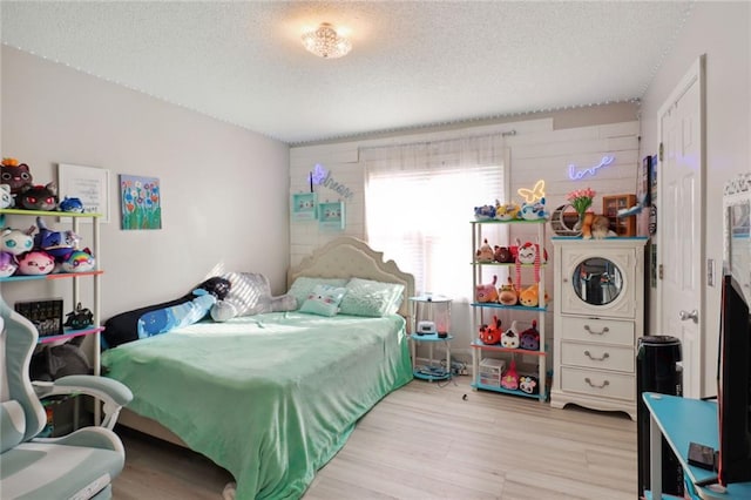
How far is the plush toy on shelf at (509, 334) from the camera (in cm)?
328.9
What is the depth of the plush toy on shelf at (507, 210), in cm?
328.3
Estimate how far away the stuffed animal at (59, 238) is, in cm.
226.2
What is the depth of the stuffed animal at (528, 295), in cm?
324.2
